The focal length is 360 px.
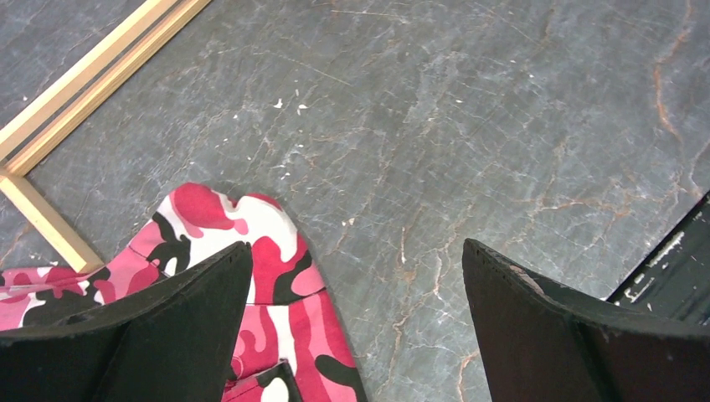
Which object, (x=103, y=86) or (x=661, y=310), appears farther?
(x=103, y=86)

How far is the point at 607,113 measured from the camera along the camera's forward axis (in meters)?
0.356

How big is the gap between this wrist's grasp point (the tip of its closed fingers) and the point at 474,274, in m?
0.047

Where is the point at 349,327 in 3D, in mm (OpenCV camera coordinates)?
(-10, 113, 325)

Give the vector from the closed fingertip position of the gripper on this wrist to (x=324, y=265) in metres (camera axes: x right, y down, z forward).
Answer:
(-0.032, 0.041, 0.188)

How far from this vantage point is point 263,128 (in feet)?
1.207

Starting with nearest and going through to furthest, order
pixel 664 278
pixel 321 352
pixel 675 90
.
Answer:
1. pixel 321 352
2. pixel 664 278
3. pixel 675 90

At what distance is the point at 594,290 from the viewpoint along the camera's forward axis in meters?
0.323

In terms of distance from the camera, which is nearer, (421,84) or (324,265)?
(324,265)

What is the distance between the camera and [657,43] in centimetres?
37.0

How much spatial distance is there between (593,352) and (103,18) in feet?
1.736

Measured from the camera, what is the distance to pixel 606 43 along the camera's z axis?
1.220 ft

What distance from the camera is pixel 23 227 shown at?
0.357 m

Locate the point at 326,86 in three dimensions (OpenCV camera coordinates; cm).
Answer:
(-3.6, -12.0, 37.5)

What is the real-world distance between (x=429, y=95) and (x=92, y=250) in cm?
36.6

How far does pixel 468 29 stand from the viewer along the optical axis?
381 mm

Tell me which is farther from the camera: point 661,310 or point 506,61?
point 506,61

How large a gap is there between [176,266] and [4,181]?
194 millimetres

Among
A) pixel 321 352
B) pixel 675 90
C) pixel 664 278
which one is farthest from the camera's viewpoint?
pixel 675 90

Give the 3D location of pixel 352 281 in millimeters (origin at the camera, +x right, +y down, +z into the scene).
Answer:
(-7, 73, 333)

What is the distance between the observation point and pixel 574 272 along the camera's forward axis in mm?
327

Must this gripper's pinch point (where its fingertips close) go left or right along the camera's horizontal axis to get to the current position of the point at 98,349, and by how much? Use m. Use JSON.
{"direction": "left", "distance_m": 0.043}

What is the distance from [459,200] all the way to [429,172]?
40 millimetres

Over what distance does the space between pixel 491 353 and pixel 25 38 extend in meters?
0.556

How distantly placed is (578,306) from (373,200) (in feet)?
0.892

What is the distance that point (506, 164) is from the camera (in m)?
0.350

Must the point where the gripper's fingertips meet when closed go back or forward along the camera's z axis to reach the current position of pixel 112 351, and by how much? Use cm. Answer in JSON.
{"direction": "back", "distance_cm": 8.5}
